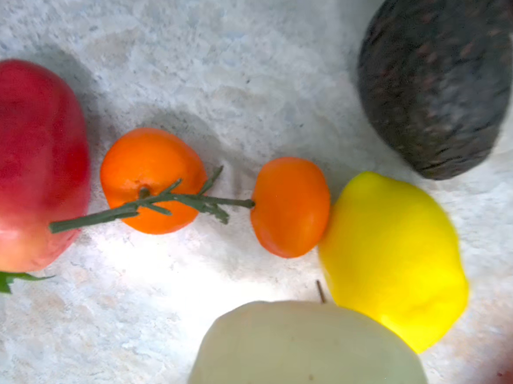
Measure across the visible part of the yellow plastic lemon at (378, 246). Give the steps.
Physical size: about 6.8 cm
Edges: (330, 217), (467, 299)
Size in pixels = sqrt((467 - 330)^2 + (299 - 217)^2) = 160 px
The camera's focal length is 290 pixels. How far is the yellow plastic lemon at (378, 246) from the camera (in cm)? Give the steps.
Depth = focal length * physical size / size in pixels = 290 * 6.8 / 160 = 12.3 cm
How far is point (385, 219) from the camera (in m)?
0.116
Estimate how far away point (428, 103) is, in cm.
10.7
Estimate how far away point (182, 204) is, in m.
0.121
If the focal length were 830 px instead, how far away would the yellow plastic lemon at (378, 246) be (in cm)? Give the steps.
Depth = focal length * physical size / size in pixels = 830 * 6.8 / 160 = 35.3 cm
